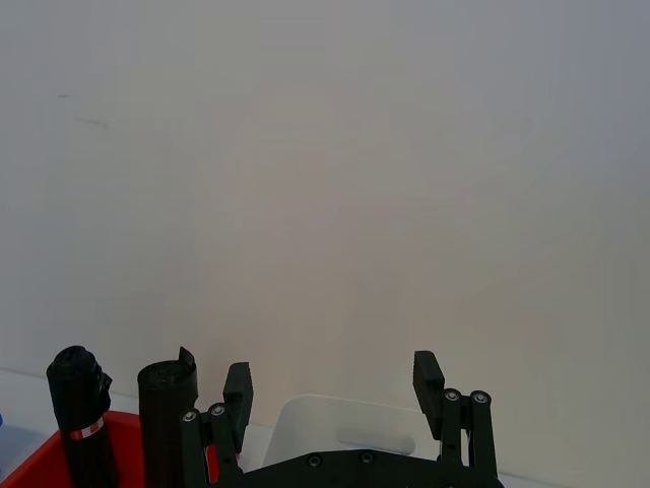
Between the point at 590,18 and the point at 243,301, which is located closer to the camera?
the point at 590,18

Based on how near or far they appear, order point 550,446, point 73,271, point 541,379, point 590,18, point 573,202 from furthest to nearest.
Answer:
point 73,271
point 550,446
point 541,379
point 573,202
point 590,18

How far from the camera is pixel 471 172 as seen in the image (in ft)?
1.178

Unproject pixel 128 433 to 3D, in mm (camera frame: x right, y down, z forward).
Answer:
(-197, 192, 402)

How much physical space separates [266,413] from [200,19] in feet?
1.446

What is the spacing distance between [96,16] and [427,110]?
32.2 centimetres

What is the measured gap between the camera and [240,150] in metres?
0.395

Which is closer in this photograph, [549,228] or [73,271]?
[549,228]

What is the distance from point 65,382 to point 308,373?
24.4 centimetres

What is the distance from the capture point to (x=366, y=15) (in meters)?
0.331

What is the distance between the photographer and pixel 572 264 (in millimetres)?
369

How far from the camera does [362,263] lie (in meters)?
0.411

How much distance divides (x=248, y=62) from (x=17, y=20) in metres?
0.239

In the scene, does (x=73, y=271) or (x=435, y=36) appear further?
(x=73, y=271)

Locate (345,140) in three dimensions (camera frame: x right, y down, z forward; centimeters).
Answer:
(2.2, -9.6, 37.2)

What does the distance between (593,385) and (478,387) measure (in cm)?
11.2

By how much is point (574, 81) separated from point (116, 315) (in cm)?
53.4

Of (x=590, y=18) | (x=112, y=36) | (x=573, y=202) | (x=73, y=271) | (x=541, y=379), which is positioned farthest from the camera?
(x=73, y=271)

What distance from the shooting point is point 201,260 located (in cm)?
44.4

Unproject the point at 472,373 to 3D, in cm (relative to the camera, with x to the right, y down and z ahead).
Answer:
(16.3, 14.0, 43.1)

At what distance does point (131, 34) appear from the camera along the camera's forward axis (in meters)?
0.375

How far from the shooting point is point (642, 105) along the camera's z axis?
12.26 inches

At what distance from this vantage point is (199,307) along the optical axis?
0.465m
